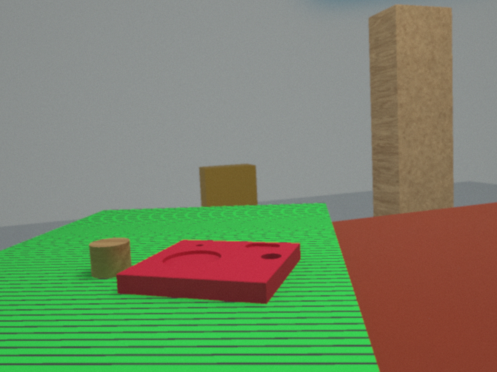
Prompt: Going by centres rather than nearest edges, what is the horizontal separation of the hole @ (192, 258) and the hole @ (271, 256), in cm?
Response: 6.7

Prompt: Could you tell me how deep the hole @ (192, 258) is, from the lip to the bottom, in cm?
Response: 0.3

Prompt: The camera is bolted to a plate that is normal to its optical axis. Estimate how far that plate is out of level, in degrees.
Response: 83

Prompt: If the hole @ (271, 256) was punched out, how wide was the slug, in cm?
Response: 1.8

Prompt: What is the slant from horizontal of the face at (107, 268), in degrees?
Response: 90

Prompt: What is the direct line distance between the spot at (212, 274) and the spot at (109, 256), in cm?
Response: 10.8

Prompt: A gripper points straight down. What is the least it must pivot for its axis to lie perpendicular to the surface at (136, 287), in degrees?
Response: 90

